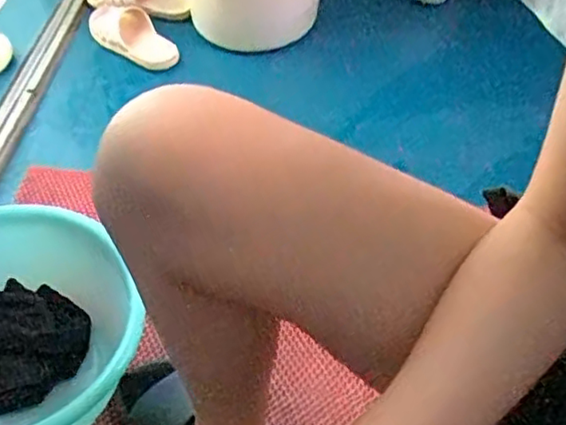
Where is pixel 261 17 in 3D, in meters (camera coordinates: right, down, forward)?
(-0.041, -0.336, 1.130)

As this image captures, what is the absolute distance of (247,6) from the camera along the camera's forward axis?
110.7cm

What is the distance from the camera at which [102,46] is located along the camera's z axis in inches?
45.03

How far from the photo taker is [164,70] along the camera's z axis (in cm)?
113.9

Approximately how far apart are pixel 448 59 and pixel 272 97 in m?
0.352

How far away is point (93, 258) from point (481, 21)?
90.5 cm

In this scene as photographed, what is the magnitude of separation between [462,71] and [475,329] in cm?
106.1

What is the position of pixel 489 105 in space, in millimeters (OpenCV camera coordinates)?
(407, -210, 1327)

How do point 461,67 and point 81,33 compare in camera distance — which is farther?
point 461,67

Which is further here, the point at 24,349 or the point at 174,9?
the point at 174,9

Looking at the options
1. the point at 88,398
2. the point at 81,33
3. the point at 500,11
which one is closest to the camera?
the point at 88,398

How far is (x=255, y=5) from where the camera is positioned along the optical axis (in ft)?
3.629

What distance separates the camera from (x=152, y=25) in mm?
1144

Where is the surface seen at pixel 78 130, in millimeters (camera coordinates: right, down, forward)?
(-347, -138, 1047)

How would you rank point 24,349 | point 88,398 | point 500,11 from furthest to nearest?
point 500,11 → point 24,349 → point 88,398

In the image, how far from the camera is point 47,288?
783 mm

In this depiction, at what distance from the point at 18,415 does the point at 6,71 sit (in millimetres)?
658

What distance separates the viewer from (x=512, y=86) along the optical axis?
1323 millimetres

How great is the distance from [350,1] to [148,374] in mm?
808

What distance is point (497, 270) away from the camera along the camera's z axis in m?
0.367

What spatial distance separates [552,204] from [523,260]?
3.4cm

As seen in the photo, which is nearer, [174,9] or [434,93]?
[174,9]

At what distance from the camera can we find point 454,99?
1.333 metres
